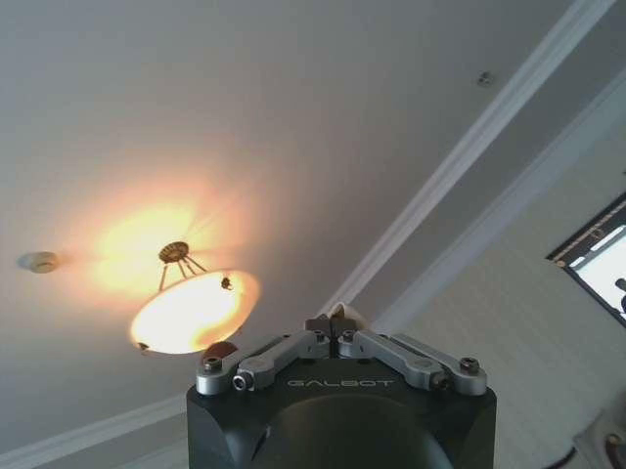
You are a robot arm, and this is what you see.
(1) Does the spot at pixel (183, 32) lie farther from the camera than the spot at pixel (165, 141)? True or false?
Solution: False.
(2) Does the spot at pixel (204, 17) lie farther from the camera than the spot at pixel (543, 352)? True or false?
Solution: False.
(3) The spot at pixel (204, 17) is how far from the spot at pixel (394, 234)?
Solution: 1.64 metres.
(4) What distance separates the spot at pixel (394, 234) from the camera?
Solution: 2.31 metres.
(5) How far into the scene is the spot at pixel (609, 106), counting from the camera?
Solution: 2.15 metres.
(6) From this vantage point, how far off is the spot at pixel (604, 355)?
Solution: 2.18 metres.
